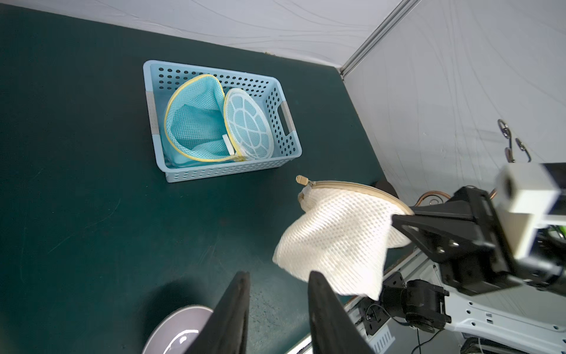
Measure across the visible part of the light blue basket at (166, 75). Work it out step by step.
Physical size: about 29.9 cm
Edges: (150, 123), (286, 103)
Size in pixels = sqrt((286 - 150)^2 + (123 - 103)^2) = 137 px
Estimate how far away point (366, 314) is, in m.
0.489
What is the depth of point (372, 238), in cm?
22.4
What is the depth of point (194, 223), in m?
0.383
